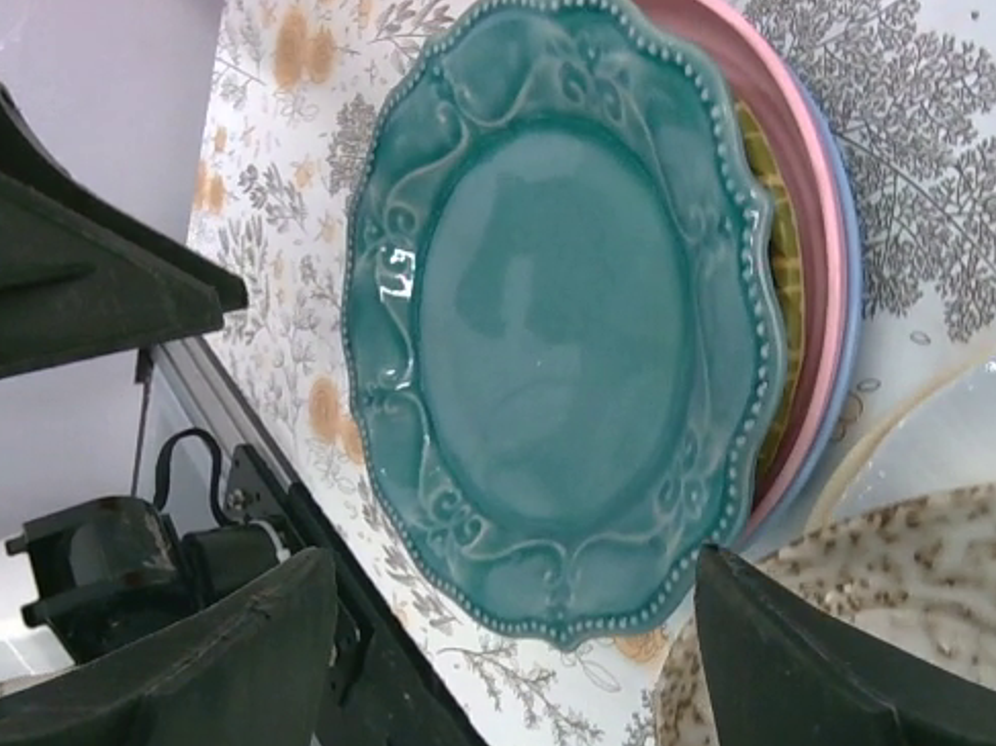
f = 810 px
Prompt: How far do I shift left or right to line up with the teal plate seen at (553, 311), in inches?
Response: Right by 0.4 in.

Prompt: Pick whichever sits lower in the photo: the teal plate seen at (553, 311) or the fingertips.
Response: The fingertips.

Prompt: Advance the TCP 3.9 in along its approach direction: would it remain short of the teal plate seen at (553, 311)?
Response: Yes.

